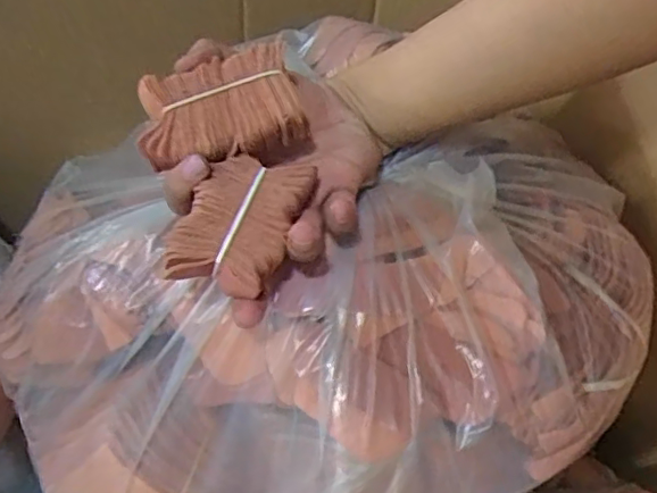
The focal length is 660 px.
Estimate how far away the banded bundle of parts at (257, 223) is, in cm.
32.9
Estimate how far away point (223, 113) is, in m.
0.336
